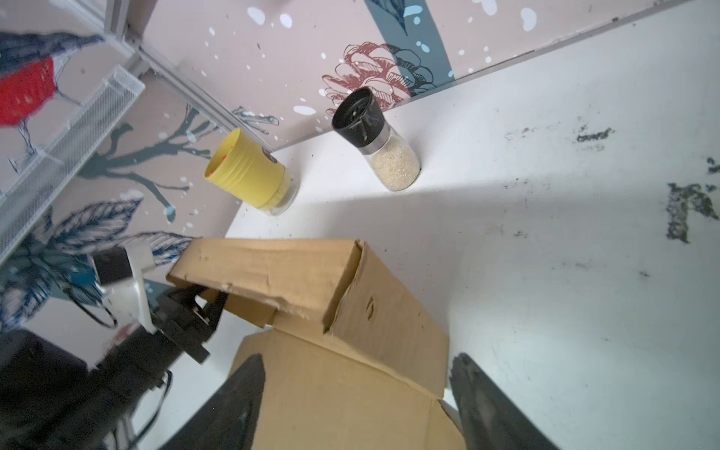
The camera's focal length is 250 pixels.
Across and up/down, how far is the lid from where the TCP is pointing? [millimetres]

3 millimeters to the right and 54 millimeters up to line up with the lid.

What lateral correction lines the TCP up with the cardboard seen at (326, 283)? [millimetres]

Approximately 16 millimeters to the left.

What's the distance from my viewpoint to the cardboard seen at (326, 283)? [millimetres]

Roughly 139 millimeters.

